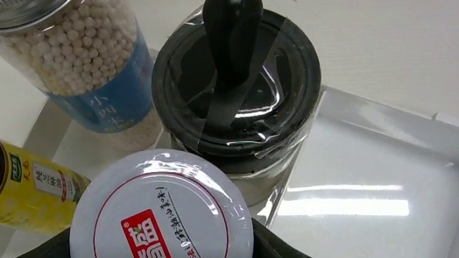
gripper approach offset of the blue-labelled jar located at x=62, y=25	0.035 metres
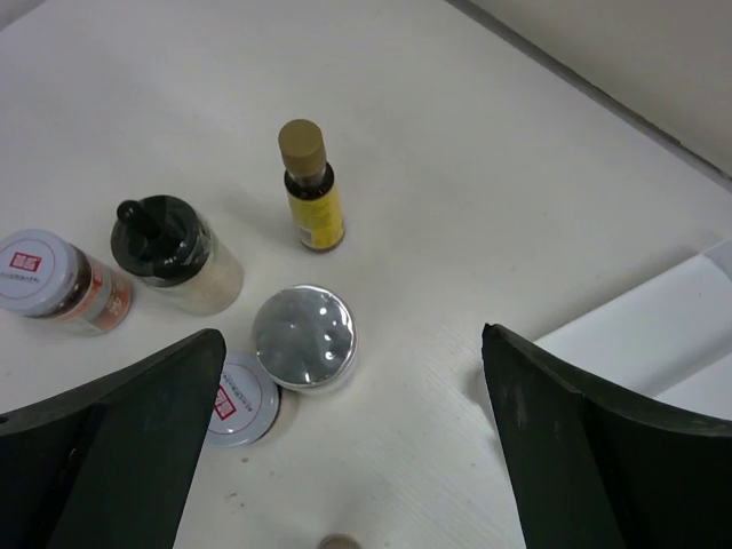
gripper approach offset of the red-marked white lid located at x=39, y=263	0.128 metres
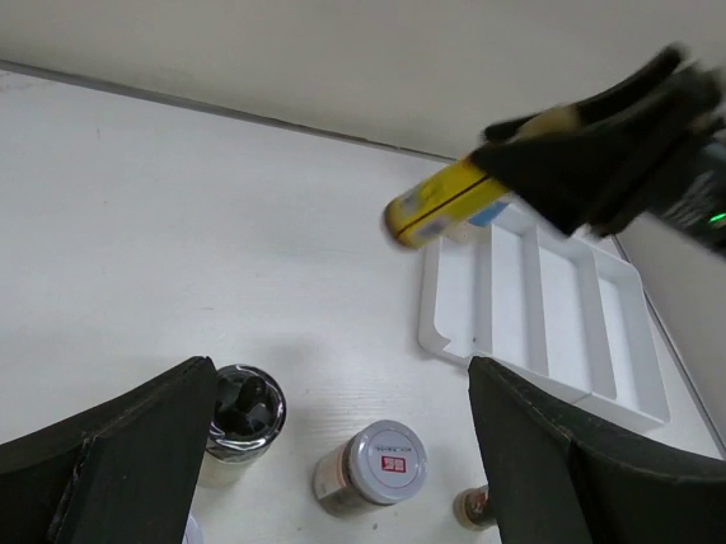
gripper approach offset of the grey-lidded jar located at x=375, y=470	0.057 metres
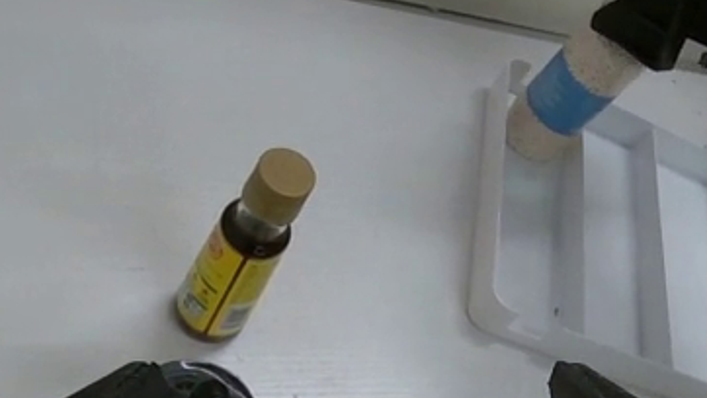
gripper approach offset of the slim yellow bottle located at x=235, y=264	0.173 metres
